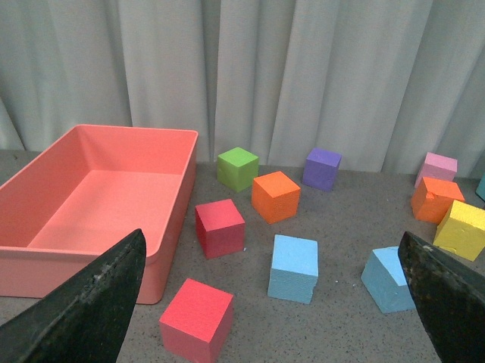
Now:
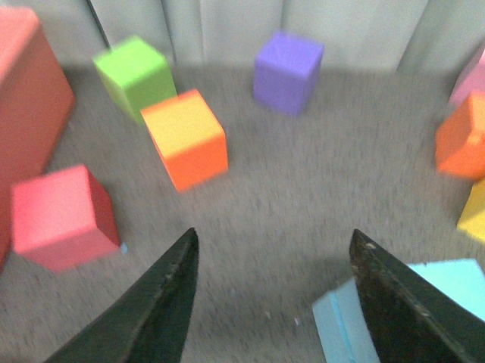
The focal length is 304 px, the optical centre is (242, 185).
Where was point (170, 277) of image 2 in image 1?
on the gripper
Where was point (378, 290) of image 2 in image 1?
on the gripper
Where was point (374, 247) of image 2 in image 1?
on the gripper
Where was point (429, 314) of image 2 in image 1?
on the gripper
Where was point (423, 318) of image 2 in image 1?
on the gripper
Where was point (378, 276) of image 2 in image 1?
on the gripper
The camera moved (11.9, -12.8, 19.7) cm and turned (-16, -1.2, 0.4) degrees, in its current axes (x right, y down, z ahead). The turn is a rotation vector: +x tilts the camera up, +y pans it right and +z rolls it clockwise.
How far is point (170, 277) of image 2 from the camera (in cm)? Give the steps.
Match in image 1: it moves with the camera, so can't triangulate
Estimated depth ~ 7.4 cm
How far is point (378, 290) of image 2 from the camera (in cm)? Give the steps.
Match in image 1: it moves with the camera, so can't triangulate
Estimated depth ~ 8.0 cm
